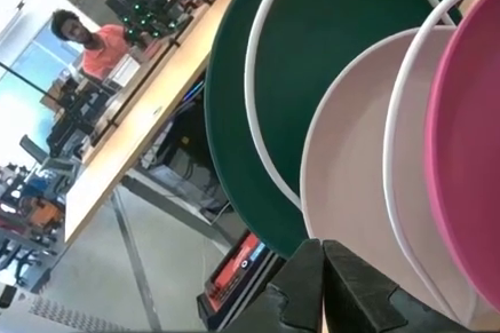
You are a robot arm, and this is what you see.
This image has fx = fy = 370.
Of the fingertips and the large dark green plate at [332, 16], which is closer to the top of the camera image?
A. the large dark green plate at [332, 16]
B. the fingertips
A.
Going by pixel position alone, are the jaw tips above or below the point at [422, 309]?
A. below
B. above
B.
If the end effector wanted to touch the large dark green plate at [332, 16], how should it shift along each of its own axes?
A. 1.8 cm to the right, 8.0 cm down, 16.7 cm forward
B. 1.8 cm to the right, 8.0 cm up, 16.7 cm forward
B.
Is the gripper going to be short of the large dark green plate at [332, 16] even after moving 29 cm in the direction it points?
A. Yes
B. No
B.
